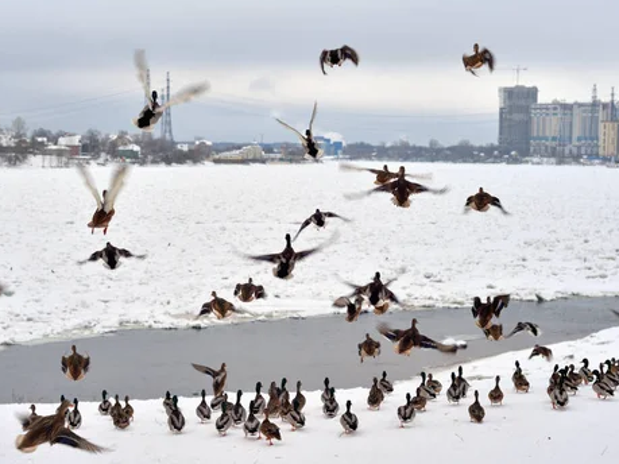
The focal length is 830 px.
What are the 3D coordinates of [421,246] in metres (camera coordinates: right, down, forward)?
(3.68, 0.46, 27.32)

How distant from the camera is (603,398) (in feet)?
33.2

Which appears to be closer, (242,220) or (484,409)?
(484,409)

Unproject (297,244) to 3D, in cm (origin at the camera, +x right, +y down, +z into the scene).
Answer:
(-39, 41, 2657)

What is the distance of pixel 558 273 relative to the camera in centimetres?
2352

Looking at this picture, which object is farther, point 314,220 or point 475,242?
point 475,242

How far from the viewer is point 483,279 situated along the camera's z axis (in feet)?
73.8

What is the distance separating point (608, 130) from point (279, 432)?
37453mm

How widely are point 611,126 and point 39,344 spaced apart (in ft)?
114

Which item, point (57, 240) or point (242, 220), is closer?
point (57, 240)

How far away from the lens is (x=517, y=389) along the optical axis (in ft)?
35.8

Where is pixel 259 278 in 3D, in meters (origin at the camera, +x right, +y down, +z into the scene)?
(-1.31, 1.22, 21.75)

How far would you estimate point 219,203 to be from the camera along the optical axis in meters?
39.8

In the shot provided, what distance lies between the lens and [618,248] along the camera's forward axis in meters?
27.2

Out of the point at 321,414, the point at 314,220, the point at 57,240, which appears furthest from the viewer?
the point at 57,240

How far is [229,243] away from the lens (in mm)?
26767

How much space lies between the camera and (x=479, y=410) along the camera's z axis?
912 cm

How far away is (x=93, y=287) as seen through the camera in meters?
20.3

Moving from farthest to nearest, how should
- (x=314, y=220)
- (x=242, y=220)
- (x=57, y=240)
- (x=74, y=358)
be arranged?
(x=242, y=220), (x=57, y=240), (x=74, y=358), (x=314, y=220)

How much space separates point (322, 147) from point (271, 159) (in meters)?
4.14

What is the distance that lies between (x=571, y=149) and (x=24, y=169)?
36.2m

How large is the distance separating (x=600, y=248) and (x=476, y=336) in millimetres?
12123

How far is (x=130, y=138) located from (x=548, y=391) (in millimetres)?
6513
